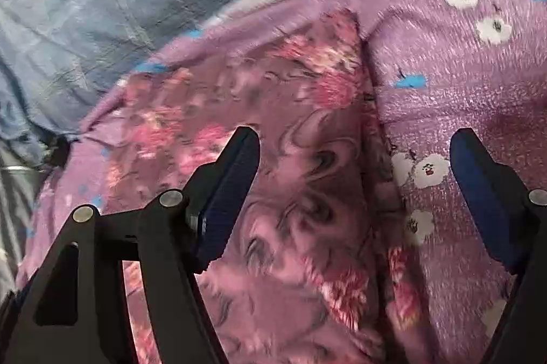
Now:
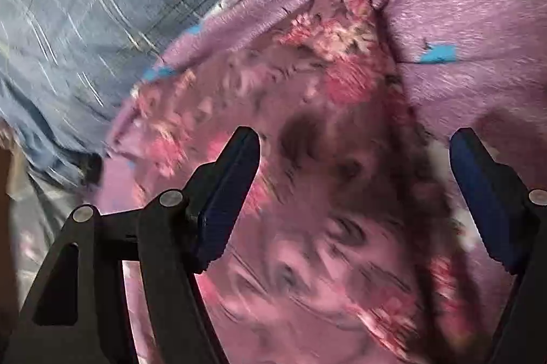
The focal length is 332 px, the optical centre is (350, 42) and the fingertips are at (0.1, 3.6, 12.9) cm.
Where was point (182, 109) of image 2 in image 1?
[172, 102]
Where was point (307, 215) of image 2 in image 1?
[283, 192]
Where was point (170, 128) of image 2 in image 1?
[157, 116]
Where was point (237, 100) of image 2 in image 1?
[230, 97]
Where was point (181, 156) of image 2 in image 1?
[166, 142]
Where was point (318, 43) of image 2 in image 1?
[310, 59]
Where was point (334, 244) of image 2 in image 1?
[304, 219]
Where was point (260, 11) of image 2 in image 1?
[258, 28]
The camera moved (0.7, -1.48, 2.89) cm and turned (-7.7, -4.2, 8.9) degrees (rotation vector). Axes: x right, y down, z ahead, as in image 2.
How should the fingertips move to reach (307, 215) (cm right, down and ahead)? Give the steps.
Same point in image 1: (283, 192)
Lens distortion: significant, but it mostly cancels in the depth
With the camera's turn undone = (283, 192) rotated by (7.7, 4.2, -8.9) degrees = (330, 146)
Shift in y = 146 − 215 = -69 px
Pixels from centre = 146 − 42 = 104 px
Depth = (focal length × move down − pixels from centre × move ahead) / shift = (332 × (-1.48) − 104 × 2.89) / (-69) = (-491.36 − 300.56) / (-69) = -791.92 / (-69) = 11.5 cm
Right of the camera ≈ -1.7 cm
Down from the camera ≈ 6.7 cm
Offset = (right, down, depth) − fingertips = (-1.7, 6.7, 11.5) − (0.1, 3.6, 12.9) = (-1.8, 3.1, -1.4) cm
Between the fingers? no
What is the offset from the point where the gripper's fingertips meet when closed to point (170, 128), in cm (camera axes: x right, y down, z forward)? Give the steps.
Same point in image 1: (157, 116)
Lens distortion: too large to triangulate
Depth ≈ 21.5 cm
Right of the camera ≈ -13.4 cm
Down from the camera ≈ 6.4 cm
Offset = (right, down, depth) − fingertips = (-13.4, 6.4, 21.5) − (0.1, 3.6, 12.9) = (-13.5, 2.8, 8.6) cm
Between the fingers? no
